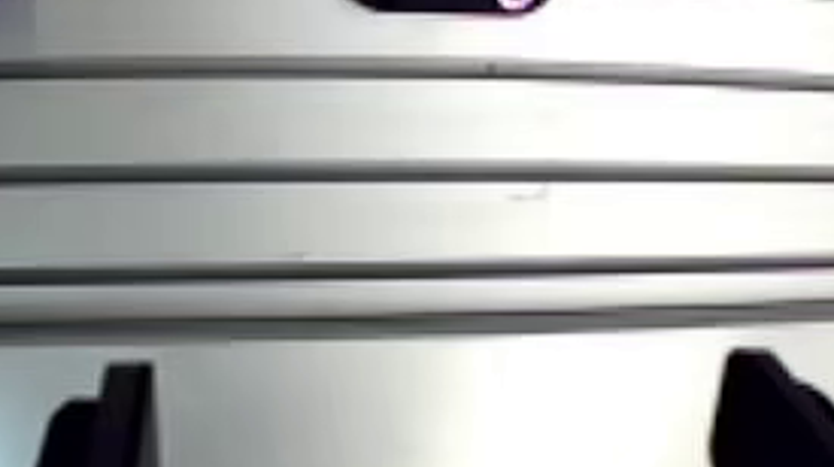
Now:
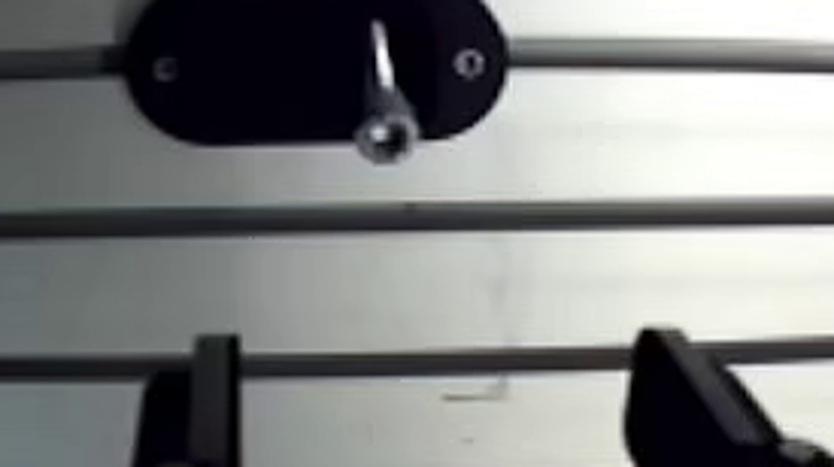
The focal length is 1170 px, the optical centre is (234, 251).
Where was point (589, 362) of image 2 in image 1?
[602, 175]
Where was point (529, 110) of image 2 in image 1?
[570, 3]
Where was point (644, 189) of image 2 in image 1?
[637, 58]
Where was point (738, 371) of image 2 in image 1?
[695, 188]
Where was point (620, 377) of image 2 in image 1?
[621, 188]
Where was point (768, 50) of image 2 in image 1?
out of view
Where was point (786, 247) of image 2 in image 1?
[723, 102]
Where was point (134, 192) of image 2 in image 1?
[325, 46]
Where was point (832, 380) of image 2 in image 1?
[759, 198]
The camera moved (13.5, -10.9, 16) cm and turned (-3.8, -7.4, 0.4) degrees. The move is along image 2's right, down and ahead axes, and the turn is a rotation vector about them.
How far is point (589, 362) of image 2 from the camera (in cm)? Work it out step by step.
In image 1: (602, 175)
Lens distortion: too large to triangulate
Estimated depth ~ 36.3 cm
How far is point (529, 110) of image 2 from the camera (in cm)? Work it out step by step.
In image 1: (570, 3)
Lens distortion: too large to triangulate
Estimated depth ~ 32.6 cm
